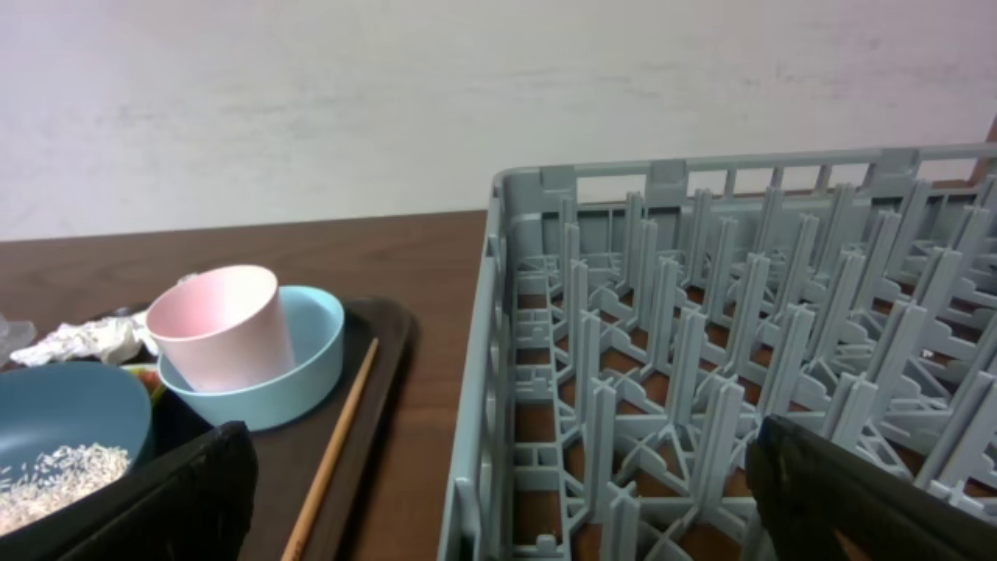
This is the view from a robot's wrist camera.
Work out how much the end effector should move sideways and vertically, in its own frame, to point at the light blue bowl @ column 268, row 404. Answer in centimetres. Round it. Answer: Left: 14 centimetres, then down: 13 centimetres
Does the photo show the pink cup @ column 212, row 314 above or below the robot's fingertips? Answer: Above
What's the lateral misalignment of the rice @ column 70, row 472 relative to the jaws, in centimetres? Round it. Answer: Left: 26 centimetres
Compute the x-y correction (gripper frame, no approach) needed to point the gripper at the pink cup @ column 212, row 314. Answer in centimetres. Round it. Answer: Left: 18 centimetres, then down: 8 centimetres
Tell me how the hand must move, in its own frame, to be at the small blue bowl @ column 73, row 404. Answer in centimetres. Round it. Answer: Left: 27 centimetres, then down: 14 centimetres, then forward: 18 centimetres
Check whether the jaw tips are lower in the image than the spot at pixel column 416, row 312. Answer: Yes
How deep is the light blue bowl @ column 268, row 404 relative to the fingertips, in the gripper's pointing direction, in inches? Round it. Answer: 7 inches
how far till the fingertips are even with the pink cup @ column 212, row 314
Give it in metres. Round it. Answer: 0.21 metres
